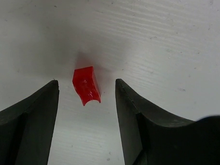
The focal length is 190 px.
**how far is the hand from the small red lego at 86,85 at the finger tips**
0.4cm

